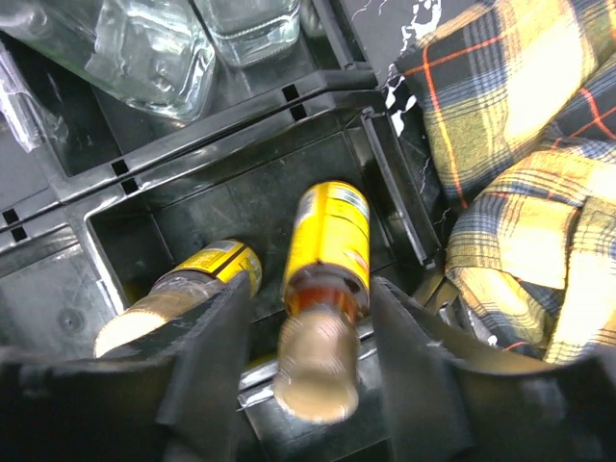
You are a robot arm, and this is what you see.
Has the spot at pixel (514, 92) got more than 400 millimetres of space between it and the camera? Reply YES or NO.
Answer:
NO
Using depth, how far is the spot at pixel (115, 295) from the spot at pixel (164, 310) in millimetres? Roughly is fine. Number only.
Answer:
84
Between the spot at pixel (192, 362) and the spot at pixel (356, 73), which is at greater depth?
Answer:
spot at pixel (356, 73)
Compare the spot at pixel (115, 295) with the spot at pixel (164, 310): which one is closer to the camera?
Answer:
spot at pixel (164, 310)
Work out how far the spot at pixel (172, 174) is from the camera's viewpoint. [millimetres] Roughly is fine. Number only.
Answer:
180
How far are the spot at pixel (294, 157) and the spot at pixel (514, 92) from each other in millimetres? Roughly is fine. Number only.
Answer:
136
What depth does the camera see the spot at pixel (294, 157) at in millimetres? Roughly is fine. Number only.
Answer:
257
